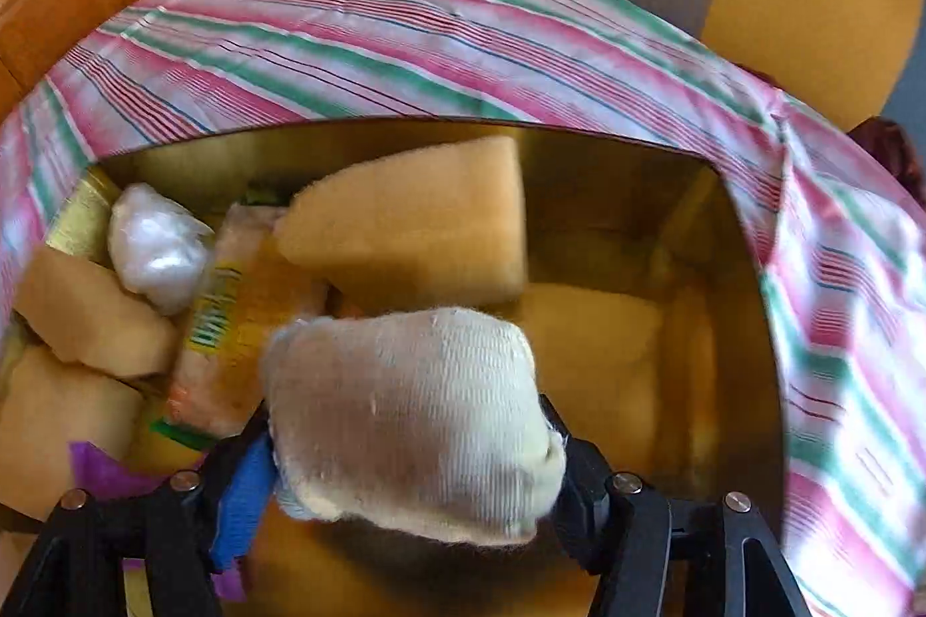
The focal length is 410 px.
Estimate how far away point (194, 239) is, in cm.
15.4
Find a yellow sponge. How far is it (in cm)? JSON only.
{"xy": [419, 229], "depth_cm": 10.5}
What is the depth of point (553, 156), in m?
0.126
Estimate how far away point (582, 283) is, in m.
0.148
